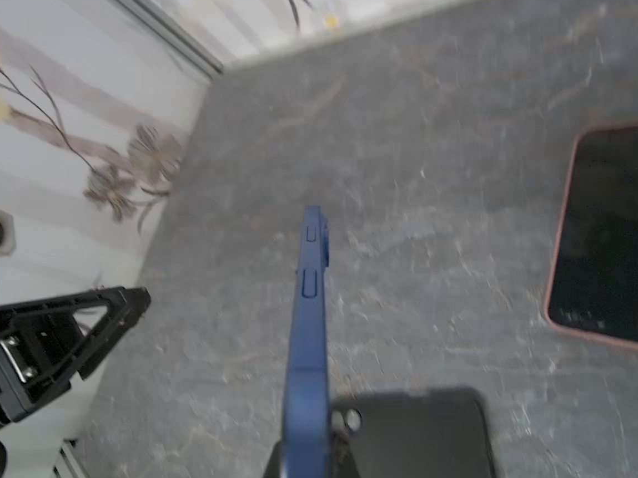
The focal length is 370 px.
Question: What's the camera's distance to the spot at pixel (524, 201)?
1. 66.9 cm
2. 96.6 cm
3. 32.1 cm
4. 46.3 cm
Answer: 3. 32.1 cm

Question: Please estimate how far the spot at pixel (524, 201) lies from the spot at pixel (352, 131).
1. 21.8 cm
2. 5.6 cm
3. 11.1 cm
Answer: 1. 21.8 cm

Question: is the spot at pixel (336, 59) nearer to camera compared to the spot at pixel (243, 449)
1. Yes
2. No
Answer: 2. No

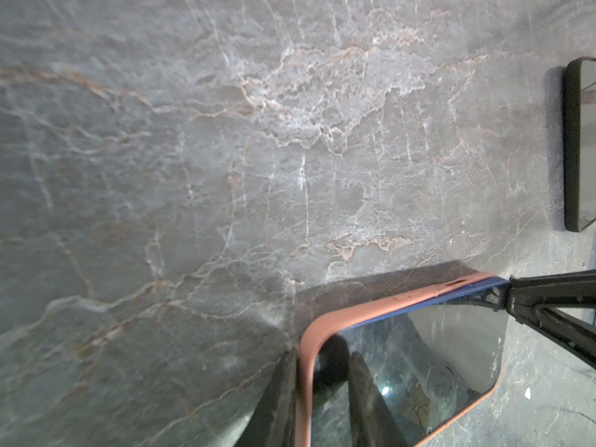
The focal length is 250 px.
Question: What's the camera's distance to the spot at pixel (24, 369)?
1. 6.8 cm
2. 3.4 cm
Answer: 1. 6.8 cm

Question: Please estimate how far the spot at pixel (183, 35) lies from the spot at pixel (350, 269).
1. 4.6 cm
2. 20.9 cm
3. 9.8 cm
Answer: 3. 9.8 cm

